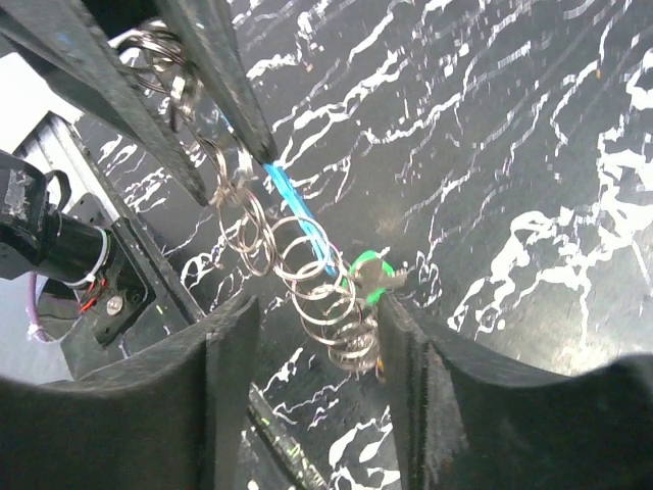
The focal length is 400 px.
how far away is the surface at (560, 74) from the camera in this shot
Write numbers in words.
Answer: twenty-eight centimetres
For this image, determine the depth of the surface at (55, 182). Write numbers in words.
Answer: forty-four centimetres
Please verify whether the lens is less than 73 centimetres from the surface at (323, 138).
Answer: yep
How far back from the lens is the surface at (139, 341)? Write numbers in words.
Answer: thirty-six centimetres
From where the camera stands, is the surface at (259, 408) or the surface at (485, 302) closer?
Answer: the surface at (485, 302)
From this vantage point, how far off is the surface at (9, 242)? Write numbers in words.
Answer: thirty-one centimetres
